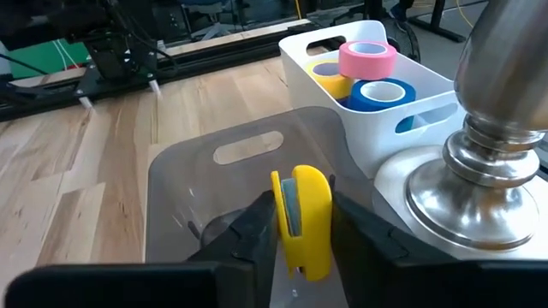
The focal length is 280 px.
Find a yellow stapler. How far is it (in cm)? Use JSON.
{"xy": [306, 217], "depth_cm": 9.8}
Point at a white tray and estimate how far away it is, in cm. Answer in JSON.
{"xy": [429, 108], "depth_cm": 21.3}
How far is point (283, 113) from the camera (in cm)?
21.6
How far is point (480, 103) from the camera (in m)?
0.132
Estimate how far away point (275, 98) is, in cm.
39.7
